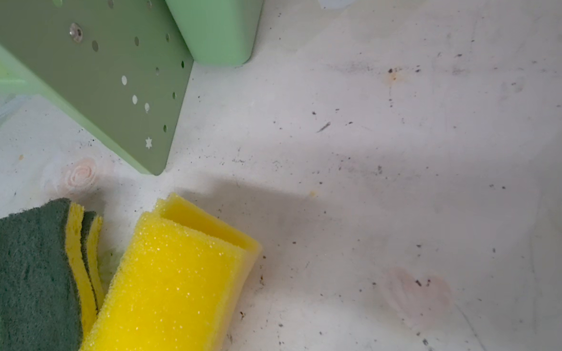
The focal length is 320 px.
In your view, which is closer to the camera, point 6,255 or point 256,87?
point 6,255

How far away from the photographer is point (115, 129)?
20.0 centimetres

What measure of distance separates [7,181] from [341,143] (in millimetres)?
329

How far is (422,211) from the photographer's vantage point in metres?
0.23

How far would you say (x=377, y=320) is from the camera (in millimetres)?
209

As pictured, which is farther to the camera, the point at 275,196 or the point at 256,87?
the point at 256,87

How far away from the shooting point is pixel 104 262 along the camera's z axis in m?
0.24

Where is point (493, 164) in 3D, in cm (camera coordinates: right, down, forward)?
(13.0, -0.5, 23.8)

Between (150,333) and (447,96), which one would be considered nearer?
(150,333)

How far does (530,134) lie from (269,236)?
17.4 cm

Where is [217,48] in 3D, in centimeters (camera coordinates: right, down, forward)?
(-5.5, -9.7, 26.8)

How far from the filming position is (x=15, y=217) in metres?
0.21

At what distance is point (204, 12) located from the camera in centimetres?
23.4

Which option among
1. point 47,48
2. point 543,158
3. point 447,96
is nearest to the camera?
point 47,48

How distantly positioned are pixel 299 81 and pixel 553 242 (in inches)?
7.36

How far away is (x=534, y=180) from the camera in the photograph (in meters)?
0.23

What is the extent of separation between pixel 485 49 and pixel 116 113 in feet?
0.85

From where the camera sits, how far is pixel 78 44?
16.6 centimetres

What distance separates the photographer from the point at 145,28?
0.23 metres

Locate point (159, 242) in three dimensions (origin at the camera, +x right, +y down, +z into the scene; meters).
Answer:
(-0.070, 0.037, 0.172)

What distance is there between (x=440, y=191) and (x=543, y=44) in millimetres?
118

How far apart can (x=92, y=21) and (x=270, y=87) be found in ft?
0.48

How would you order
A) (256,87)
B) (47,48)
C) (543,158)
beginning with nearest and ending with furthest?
(47,48)
(543,158)
(256,87)
